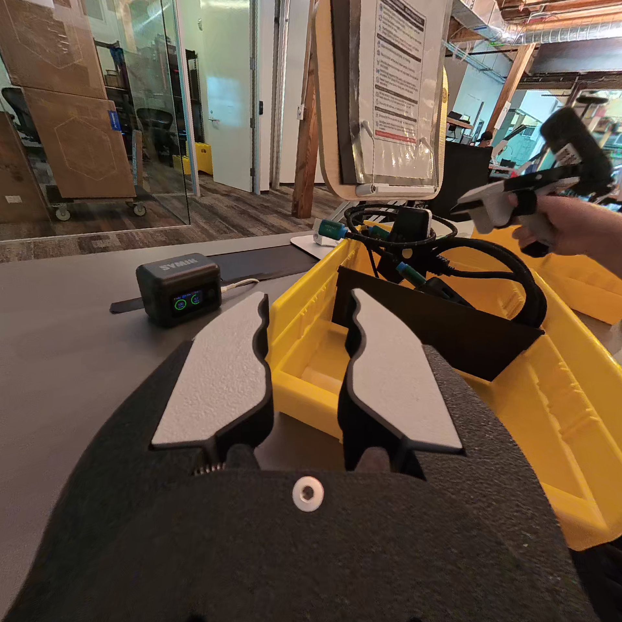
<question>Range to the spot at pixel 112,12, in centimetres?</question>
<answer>about 307.6 cm</answer>
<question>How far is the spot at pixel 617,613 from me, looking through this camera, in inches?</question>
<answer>about 5.2 in</answer>
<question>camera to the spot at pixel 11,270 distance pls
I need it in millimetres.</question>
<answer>about 329 mm</answer>
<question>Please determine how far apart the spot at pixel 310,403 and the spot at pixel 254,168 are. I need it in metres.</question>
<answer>about 4.614 m</answer>
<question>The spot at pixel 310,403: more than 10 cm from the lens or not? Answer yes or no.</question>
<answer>yes</answer>
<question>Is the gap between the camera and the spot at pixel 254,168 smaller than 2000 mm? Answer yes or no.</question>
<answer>no</answer>
